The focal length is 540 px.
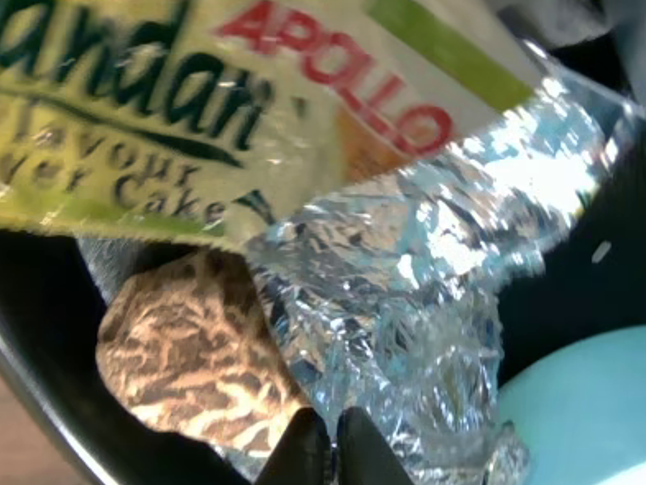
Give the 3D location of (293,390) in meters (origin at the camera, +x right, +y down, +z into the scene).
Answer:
(-0.005, 0.027, 0.098)

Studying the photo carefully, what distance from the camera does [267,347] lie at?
0.097 metres

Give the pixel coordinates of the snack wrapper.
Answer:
(133, 99)

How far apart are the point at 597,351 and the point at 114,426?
0.360ft

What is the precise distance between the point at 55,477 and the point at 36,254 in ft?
0.255

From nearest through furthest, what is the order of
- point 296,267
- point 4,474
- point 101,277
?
1. point 296,267
2. point 101,277
3. point 4,474

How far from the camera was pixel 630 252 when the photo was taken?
11.9 centimetres

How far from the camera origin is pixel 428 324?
95mm

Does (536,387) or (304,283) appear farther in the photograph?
(536,387)

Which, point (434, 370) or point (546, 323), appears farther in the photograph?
point (546, 323)

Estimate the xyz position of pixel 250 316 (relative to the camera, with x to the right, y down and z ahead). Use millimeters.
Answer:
(-13, 13, 97)

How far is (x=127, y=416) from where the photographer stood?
0.401 feet

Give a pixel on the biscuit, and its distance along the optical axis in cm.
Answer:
(189, 362), 10.0 cm

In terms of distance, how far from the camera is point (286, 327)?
9.1cm

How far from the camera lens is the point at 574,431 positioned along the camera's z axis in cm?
9.7

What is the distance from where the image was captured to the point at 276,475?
0.067m

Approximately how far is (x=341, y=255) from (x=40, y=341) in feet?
0.213

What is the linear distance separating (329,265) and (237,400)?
0.033 metres

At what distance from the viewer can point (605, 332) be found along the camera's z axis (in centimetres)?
12.5
